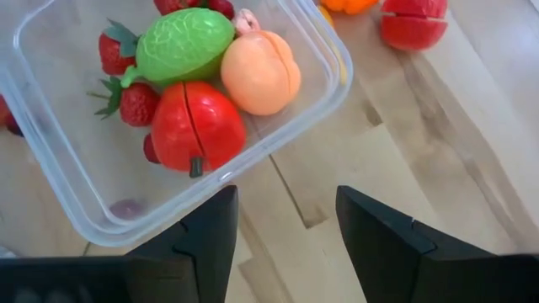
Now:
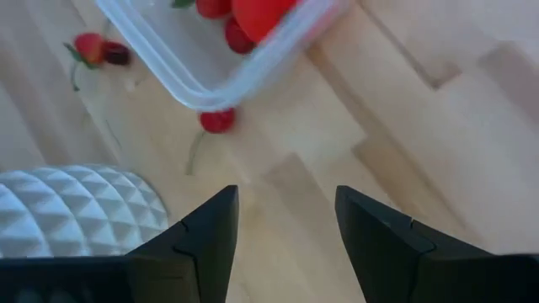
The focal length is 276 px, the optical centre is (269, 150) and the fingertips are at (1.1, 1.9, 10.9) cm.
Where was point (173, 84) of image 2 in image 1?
[76, 211]
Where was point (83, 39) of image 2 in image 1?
out of view
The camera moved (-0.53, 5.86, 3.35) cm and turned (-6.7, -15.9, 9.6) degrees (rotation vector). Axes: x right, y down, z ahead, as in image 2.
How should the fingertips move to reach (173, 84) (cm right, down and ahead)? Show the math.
In image 1: (76, 211)
Lens distortion: small
Without the rotation = (76, 211) rotated by (6.7, 15.9, -9.6) degrees = (184, 193)
Shift in y = 193 − 84 = 109 px
Pixels from centre = 193 − 150 = 43 px
Depth = (focal length × move down − pixels from centre × move ahead) ÷ shift = (276 × 5.86 − 43 × 3.35) ÷ 109 = (1617.36 − 144.05) ÷ 109 = 1473.31 ÷ 109 = 13.5 cm
Right of the camera = (x − centre x) × depth ÷ focal length = (173 − 269) × 13.5 ÷ 276 = -4.7 cm
Down from the camera = (y − centre y) × depth ÷ focal length = (84 − 150) × 13.5 ÷ 276 = -3.2 cm
From the fingertips = (right, down, depth) − fingertips = (-4.7, -3.2, 13.5) − (1.1, 1.9, 10.9) = (-5.8, -5.1, 2.6) cm
Between the fingers? no
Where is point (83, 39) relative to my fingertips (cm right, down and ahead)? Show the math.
In image 1: out of view, so can't triangulate
Estimated depth ≈ 22.4 cm
Right of the camera ≈ -15.3 cm
Down from the camera ≈ -9.1 cm
From the fingertips = (right, down, depth) − fingertips = (-15.3, -9.1, 22.4) − (1.1, 1.9, 10.9) = (-16.4, -11.0, 11.5) cm
Between the fingers? no
